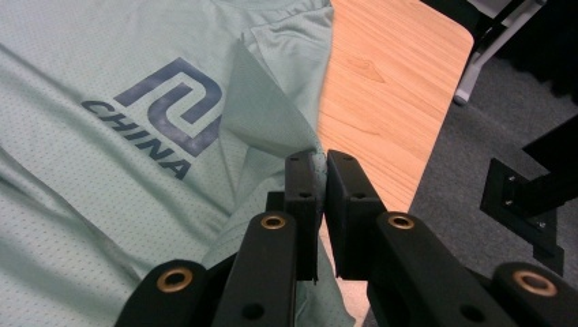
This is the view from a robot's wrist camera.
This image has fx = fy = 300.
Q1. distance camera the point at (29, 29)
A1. 19.5 cm.

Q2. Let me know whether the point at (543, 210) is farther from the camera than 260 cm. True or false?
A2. False.

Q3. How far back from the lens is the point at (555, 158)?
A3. 107.2 cm.

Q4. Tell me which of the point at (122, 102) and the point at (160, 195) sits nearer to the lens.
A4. The point at (160, 195).

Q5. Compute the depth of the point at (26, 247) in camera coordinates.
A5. 13.3 cm.

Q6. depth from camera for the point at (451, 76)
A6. 29.9 cm.

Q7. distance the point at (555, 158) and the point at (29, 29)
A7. 144.3 cm.

